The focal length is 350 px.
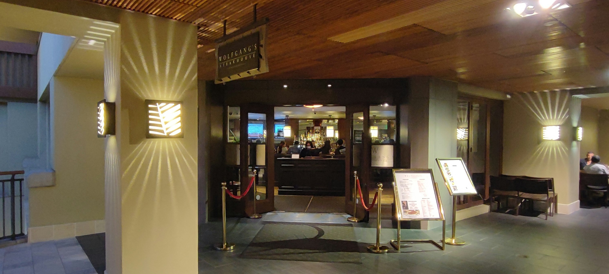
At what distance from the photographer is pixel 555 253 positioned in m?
5.04

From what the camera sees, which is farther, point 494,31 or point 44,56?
point 44,56

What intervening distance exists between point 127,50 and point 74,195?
3606 millimetres

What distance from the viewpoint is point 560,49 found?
4.24 meters

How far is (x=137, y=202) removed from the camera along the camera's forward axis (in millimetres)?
2942

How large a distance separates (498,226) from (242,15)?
596cm

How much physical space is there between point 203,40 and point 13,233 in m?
4.05

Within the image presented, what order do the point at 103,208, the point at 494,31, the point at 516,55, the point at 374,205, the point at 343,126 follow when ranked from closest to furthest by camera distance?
the point at 494,31, the point at 516,55, the point at 103,208, the point at 374,205, the point at 343,126

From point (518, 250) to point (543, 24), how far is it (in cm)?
329

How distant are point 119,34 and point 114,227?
1.70 metres

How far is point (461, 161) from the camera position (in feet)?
19.1

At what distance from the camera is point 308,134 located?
15.4 m

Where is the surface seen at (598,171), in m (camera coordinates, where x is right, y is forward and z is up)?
(6.90, 8.88, -0.81)

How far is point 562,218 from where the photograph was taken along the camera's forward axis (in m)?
7.41

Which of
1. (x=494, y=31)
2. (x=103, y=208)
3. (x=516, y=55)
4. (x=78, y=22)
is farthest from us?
(x=103, y=208)

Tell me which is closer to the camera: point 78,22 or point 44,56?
point 78,22

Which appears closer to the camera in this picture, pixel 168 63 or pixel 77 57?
pixel 168 63

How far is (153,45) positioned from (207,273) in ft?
8.26

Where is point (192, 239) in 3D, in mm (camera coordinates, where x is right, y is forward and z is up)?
(-1086, 3285, -988)

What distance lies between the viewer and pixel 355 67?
5.25 m

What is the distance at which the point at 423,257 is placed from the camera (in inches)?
184

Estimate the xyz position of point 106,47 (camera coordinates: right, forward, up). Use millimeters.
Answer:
(-1885, 3221, 850)

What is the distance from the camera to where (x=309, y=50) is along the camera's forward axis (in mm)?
4212
